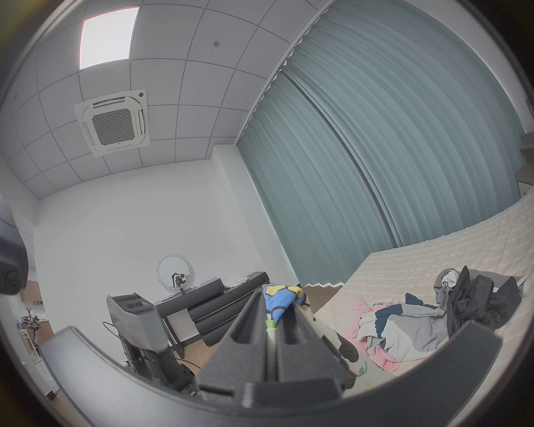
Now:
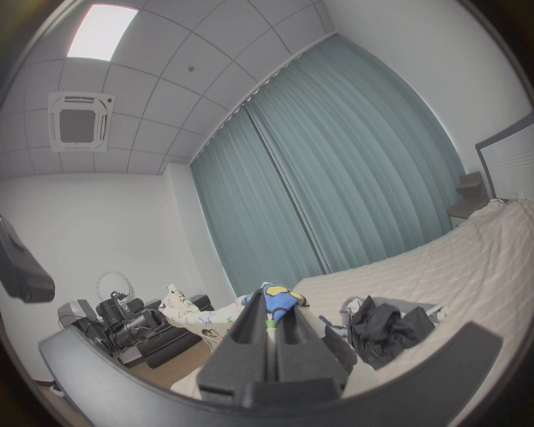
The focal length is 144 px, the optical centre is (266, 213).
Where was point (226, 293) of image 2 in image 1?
[284, 269]
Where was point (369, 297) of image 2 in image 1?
[465, 268]
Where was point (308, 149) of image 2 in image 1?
[366, 104]
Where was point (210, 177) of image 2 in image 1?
[259, 152]
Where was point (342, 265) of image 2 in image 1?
[414, 237]
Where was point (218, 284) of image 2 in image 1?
[277, 260]
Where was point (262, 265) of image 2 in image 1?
[324, 238]
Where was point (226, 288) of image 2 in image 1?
[284, 264]
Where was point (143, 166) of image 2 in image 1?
[190, 152]
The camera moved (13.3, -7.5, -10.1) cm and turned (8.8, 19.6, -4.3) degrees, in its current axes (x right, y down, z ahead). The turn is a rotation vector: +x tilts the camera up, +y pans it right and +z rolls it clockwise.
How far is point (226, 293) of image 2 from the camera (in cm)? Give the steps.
Match in image 1: (284, 269)
Lens distortion: too large to triangulate
Estimated depth ≈ 210.7 cm
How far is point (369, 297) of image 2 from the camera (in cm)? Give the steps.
Match in image 1: (465, 268)
Lens distortion: too large to triangulate
Estimated depth ≈ 47.9 cm
